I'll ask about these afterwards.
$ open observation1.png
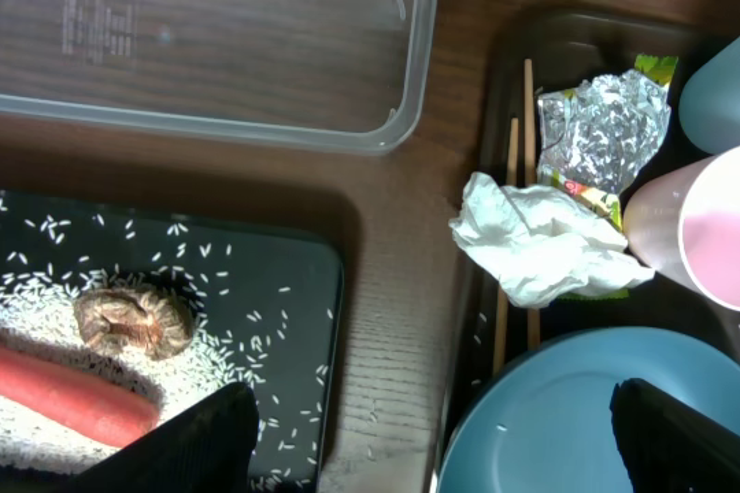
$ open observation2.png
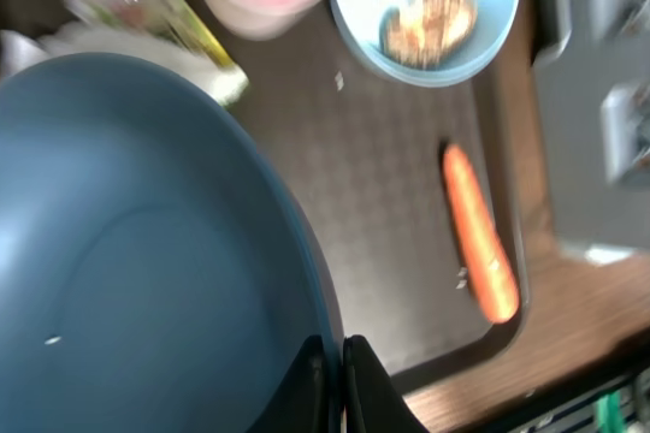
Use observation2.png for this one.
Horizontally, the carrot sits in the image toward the right.
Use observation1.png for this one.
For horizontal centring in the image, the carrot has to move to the right.
